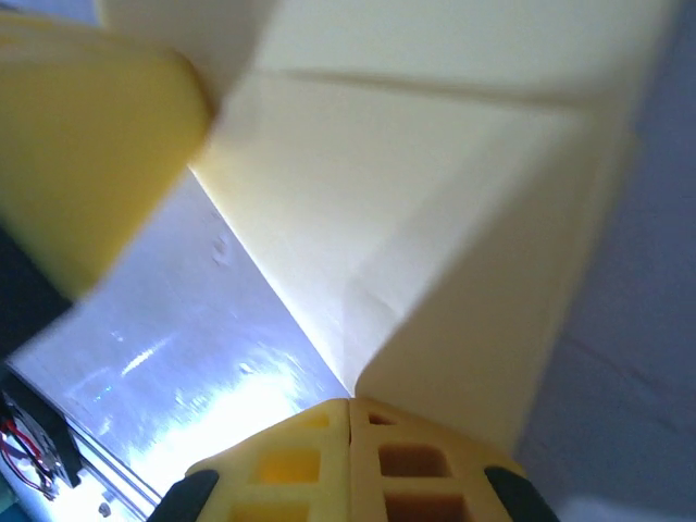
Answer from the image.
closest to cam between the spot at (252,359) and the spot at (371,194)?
The spot at (371,194).
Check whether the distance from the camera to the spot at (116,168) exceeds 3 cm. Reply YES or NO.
YES.
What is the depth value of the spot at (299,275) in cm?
~8.5 cm.
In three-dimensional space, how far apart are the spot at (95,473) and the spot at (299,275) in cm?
~27.6 cm.
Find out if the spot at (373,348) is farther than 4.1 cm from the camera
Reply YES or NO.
YES.
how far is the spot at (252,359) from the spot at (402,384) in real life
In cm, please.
~4.4 cm.
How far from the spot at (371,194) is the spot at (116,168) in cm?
~3.8 cm.
